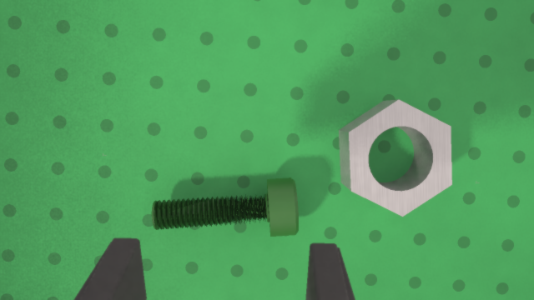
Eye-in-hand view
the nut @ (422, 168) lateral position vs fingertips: right by 71 mm
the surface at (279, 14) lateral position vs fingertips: right by 14 mm
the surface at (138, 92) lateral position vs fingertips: left by 43 mm
